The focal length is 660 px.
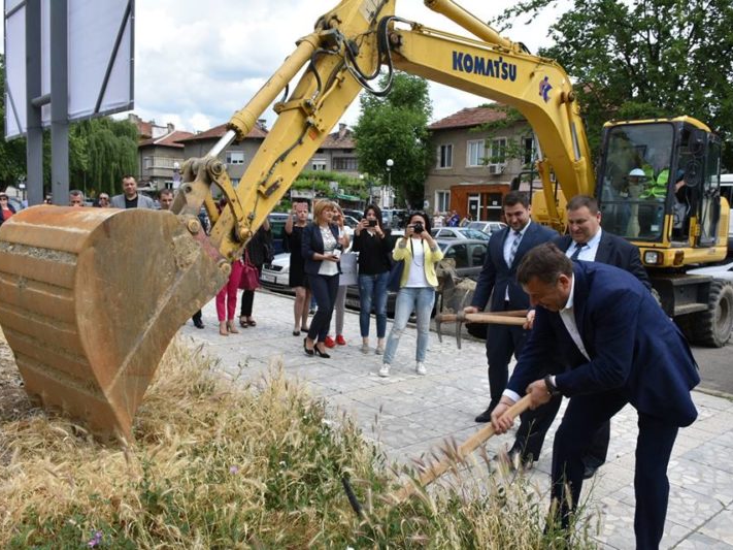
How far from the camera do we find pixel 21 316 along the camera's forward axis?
4.19m

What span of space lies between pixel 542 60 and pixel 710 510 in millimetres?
5855

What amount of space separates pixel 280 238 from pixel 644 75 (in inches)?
487

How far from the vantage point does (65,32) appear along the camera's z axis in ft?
16.1

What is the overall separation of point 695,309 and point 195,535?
8882 mm

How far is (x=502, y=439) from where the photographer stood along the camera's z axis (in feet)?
17.4

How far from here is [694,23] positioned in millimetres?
19712

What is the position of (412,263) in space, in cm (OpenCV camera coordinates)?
(52, -13, 740)

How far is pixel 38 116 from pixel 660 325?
5012 millimetres

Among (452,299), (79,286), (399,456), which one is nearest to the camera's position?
(79,286)

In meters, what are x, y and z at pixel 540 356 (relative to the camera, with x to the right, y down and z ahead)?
(0.96, 0.45, 3.61)

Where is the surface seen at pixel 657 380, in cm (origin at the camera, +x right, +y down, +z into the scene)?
(137, 49, 307)

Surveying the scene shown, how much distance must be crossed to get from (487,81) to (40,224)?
16.7 feet

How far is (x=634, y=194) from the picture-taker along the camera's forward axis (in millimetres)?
9626

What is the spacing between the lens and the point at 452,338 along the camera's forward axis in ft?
32.0

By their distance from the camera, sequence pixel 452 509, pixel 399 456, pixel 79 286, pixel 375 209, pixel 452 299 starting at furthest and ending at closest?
pixel 452 299
pixel 375 209
pixel 399 456
pixel 79 286
pixel 452 509

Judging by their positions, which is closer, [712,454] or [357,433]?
[357,433]

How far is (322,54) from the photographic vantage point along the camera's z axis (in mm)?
5653

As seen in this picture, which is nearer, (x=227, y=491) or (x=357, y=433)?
(x=227, y=491)

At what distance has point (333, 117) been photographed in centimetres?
586

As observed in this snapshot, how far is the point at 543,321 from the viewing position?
11.8 ft

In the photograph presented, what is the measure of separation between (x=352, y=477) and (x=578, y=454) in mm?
1212

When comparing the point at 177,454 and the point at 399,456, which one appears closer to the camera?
the point at 177,454
